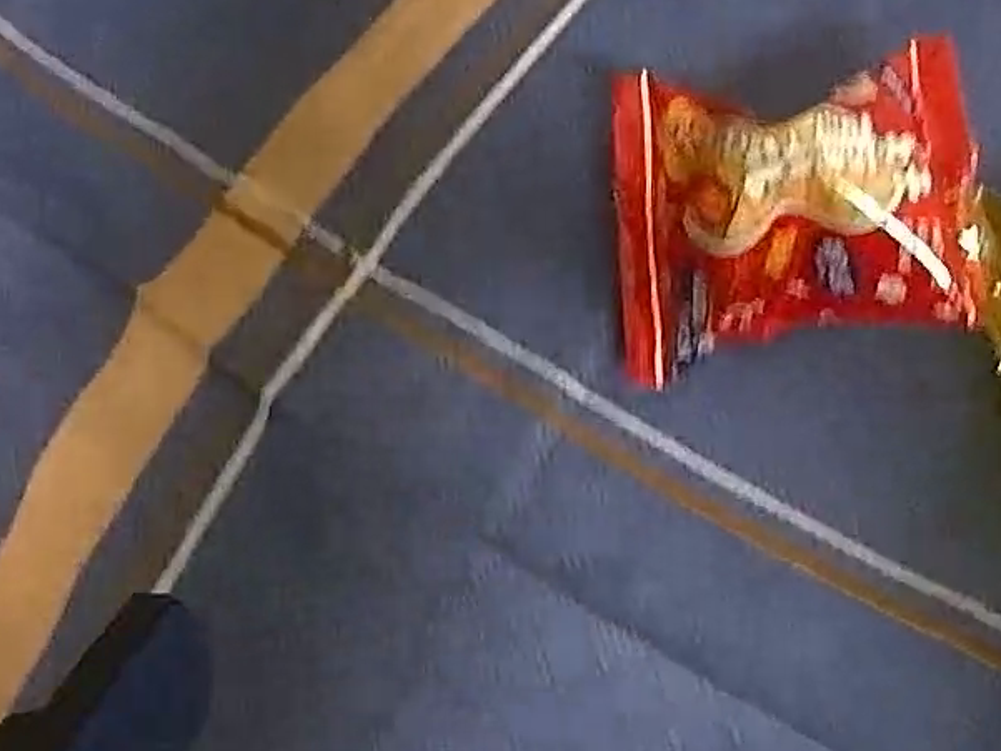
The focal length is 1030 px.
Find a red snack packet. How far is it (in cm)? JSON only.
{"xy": [836, 215], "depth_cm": 21.1}
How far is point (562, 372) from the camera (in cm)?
23.4
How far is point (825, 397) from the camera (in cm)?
23.4
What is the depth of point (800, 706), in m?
0.205
